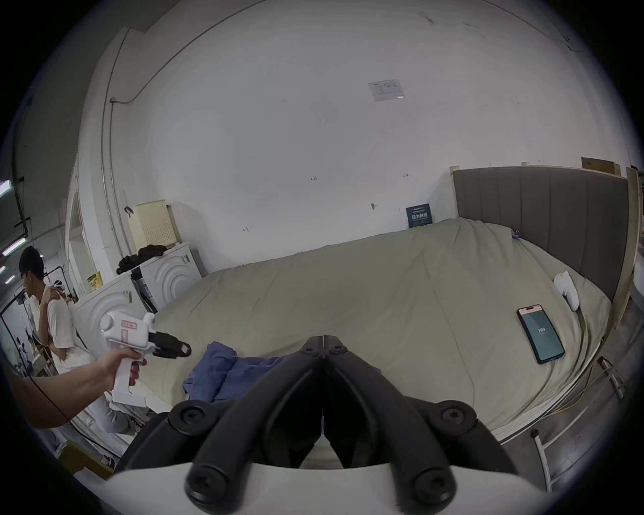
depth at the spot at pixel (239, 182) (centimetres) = 134.2
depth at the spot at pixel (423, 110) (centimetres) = 93.4
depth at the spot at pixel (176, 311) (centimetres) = 86.6
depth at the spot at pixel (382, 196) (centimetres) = 121.8
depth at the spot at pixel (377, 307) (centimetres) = 50.9
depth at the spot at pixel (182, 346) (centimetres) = 35.4
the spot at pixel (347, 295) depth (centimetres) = 61.6
